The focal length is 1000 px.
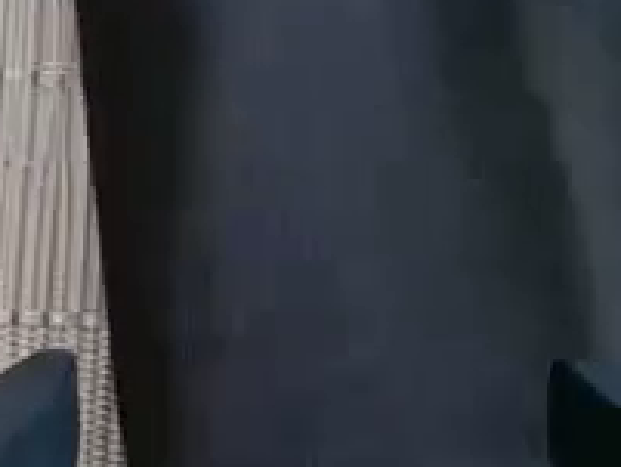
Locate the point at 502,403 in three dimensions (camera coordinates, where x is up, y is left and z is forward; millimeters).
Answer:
(-23, -25, 136)

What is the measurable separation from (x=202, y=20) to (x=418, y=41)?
0.030 m

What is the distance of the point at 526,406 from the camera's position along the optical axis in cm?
13.7

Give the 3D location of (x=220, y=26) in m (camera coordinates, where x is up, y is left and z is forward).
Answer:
(0.026, 0.012, 0.127)

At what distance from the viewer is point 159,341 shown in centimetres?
12.4

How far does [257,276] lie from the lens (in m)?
0.128

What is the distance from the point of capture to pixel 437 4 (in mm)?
137

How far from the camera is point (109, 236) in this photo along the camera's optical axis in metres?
0.125

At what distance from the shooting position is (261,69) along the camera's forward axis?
129 millimetres

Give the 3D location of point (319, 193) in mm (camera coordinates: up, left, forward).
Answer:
(5, -1, 131)

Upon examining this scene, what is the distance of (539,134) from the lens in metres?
0.140

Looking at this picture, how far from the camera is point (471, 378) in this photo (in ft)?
0.444

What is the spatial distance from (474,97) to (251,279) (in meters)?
0.040

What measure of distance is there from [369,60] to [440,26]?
1.2cm

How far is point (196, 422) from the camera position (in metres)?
0.125
